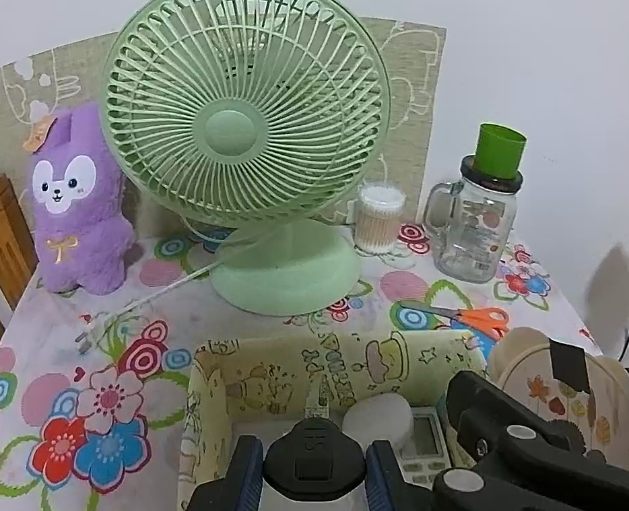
Q1. Of the two, pixel [407, 365] and pixel [523, 304], which is closest to the camera? Answer in a sentence.
A1. The closer one is pixel [407, 365].

Q2. In the actual world, pixel [47, 421] is how far from pixel [392, 240] (inches)? Tell me briefly.
A2. Roughly 17.3 inches.

Q3. For this image, determine the depth of pixel [586, 239]. Report lengths in inches. Answer in a sentence.
A3. The depth is 25.9 inches.

Q4. please estimate depth for pixel [590, 480]
Report lengths in inches. Tell me briefly.
A4. Roughly 2.1 inches from the viewpoint.

Q5. Check whether pixel [392, 240] lies at a greater depth than pixel [47, 421].
A5. yes

Q6. Estimate the real-world distance between pixel [586, 239] and pixel [423, 391]. Report lengths in inches. Tell me briefly.
A6. About 22.7 inches.

Q7. please estimate depth for pixel [423, 391]
Report lengths in inches. Tell me briefly.
A7. 11.8 inches from the camera.

